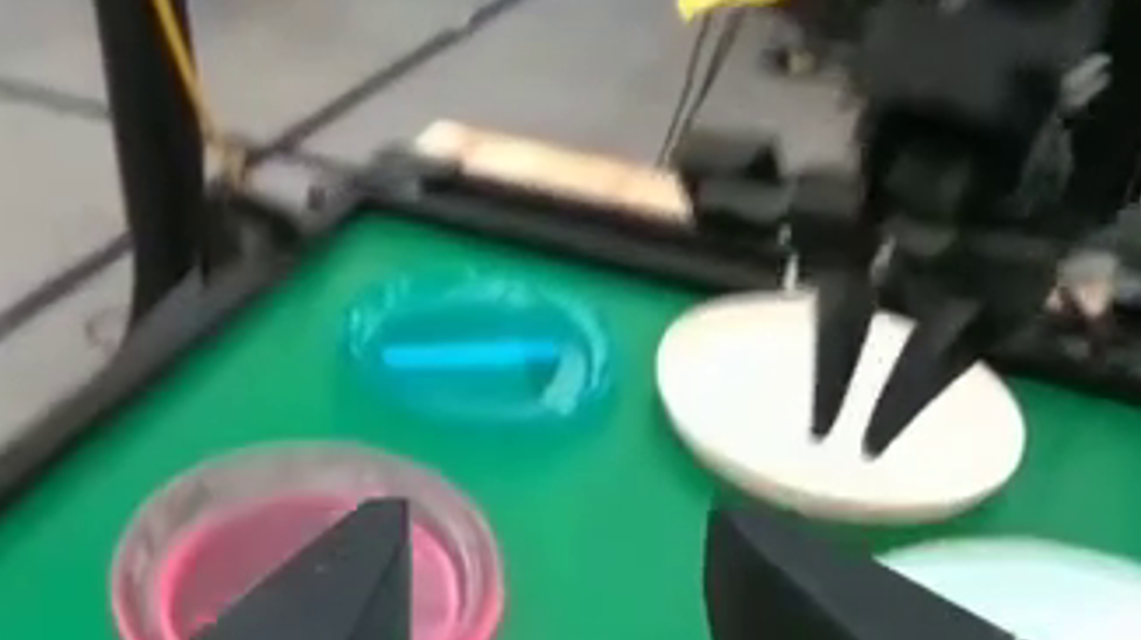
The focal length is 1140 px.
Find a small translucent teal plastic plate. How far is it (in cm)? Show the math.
Pixel: (477, 344)
Edge pixels: (348, 349), (610, 349)
Size in the image = 610 - 348 = 262 px
Physical size ~ 14.6 cm
Depth = focal length * physical size / size in the image = 1140 * 14.6 / 262 = 63.5 cm
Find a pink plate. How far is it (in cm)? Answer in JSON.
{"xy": [243, 512], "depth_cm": 49.8}
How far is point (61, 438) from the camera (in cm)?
53.4
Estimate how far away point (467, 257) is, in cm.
73.1
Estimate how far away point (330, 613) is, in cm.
7.8
